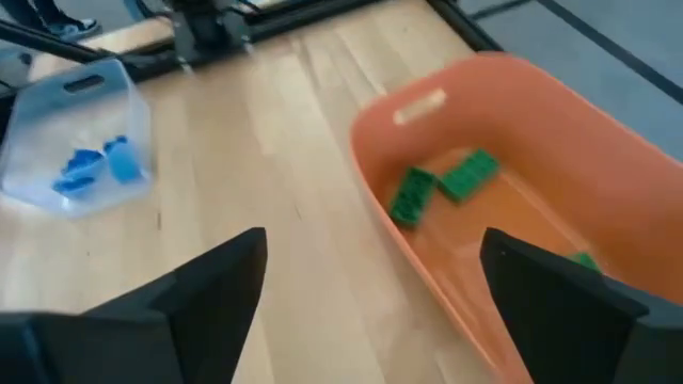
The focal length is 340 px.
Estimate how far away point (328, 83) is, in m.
0.502
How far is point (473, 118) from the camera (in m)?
0.370
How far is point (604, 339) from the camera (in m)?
0.063
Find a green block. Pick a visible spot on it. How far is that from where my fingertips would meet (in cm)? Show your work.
Where the fingertips would meet: at (374, 248), depth: about 10.9 cm
Green block: at (416, 190), depth: about 36.6 cm
Forward = object depth - fingertip depth = 36.6 - 10.9 = 25.7 cm
Right of the fingertips: about 7.0 cm
Down from the fingertips: about -1.8 cm
Distance = sqrt(forward^2 + right^2 + down^2) = sqrt(25.7^2 + 7.0^2 + (-1.8)^2) = 26.7 cm
